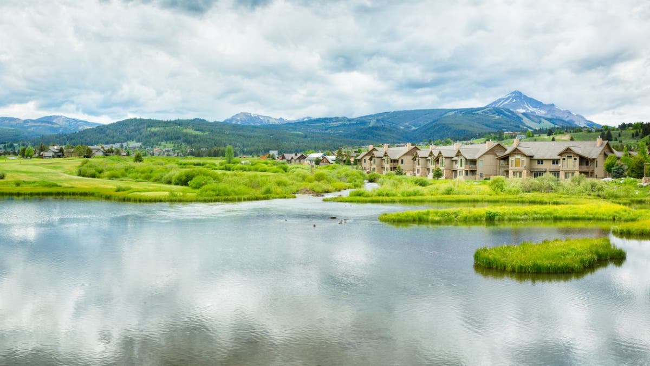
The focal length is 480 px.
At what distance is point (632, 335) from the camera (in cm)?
1555

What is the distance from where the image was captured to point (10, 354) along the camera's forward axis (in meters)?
14.4

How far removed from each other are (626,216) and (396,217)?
18655mm

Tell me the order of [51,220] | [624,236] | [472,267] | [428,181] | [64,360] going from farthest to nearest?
[428,181]
[51,220]
[624,236]
[472,267]
[64,360]

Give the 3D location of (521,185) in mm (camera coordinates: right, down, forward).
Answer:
(24864, 274, 60562)

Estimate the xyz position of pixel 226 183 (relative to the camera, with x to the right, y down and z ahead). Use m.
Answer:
(-13.71, 0.00, 66.31)

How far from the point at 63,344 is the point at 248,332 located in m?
5.74

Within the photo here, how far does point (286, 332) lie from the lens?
15812 millimetres

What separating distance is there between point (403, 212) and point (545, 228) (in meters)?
11.0

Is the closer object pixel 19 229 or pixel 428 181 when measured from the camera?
pixel 19 229

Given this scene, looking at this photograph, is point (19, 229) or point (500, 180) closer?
point (19, 229)

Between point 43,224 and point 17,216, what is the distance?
275 inches

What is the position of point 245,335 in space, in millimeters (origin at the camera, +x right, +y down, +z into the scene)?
(-2581, 4950, 15555)

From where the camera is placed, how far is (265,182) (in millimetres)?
69438

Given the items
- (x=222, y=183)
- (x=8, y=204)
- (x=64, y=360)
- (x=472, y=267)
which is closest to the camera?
(x=64, y=360)

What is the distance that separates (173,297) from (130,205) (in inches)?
1370

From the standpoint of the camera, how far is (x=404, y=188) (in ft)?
196

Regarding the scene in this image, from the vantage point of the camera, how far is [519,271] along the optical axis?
914 inches

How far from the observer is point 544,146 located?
76.8 m

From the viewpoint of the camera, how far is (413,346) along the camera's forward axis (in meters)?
14.8

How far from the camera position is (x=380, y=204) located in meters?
52.6

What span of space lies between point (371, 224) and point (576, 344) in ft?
76.3
